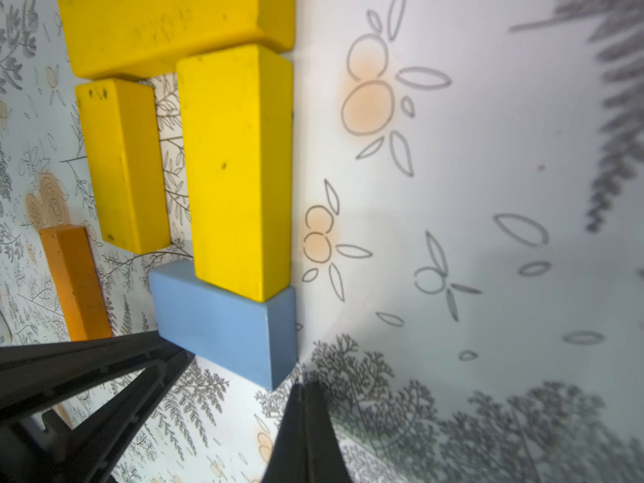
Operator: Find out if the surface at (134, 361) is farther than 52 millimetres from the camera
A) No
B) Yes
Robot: B) Yes
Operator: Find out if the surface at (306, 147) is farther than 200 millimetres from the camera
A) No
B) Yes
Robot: A) No
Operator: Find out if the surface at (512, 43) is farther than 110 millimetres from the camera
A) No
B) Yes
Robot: A) No
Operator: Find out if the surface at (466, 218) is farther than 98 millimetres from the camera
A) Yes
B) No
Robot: B) No
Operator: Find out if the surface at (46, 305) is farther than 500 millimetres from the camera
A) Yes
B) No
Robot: B) No
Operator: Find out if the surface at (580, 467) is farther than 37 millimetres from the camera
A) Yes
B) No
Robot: A) Yes
